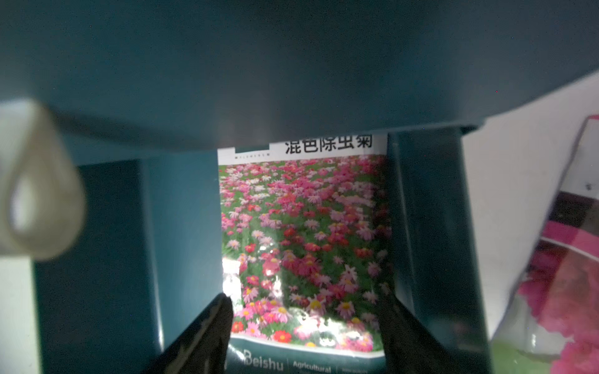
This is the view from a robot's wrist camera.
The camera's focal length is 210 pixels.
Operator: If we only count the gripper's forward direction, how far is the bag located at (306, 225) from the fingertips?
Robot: 4.9 centimeters
